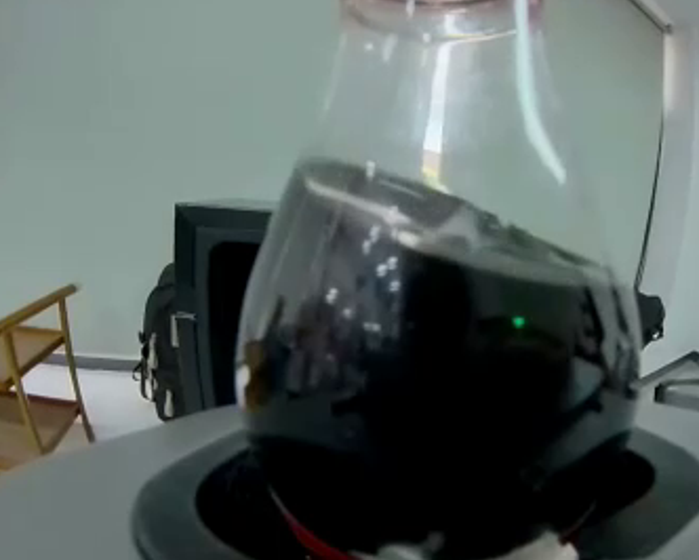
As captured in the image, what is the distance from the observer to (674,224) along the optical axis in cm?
135.0

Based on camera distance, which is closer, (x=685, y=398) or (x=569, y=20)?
(x=685, y=398)

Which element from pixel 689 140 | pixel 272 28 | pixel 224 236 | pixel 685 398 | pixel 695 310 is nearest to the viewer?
pixel 685 398

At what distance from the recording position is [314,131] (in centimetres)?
98.7

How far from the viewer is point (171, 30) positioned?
80.1 centimetres

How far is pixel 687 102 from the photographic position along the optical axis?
112.7 cm

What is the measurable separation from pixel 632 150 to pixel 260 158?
202.4 cm

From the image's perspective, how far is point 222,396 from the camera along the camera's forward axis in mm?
371

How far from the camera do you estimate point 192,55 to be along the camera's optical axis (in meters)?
0.841

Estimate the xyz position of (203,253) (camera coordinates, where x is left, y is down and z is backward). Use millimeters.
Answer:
(145, -24, -315)

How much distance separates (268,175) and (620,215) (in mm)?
1891

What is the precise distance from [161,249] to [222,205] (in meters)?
0.840

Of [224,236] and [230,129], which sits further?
[230,129]

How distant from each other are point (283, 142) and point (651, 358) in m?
2.547

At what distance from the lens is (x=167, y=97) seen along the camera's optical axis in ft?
2.841

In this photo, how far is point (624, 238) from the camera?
1.472 metres

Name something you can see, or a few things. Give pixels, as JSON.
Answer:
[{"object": "cola bottle", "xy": [434, 335]}]

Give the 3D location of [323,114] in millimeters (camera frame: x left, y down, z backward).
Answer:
(105, -535, -976)
